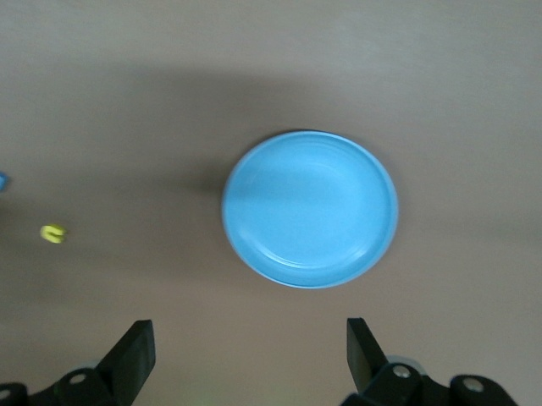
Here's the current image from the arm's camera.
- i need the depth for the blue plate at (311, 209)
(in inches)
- About 15.5 inches.
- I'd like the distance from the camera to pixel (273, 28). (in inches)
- About 13.0 inches.
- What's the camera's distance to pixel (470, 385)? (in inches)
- About 3.7 inches.
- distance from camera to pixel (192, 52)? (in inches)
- About 13.6 inches.
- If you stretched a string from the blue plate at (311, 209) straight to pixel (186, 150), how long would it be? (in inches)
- About 6.4 inches.
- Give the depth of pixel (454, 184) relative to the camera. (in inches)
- About 14.6 inches.
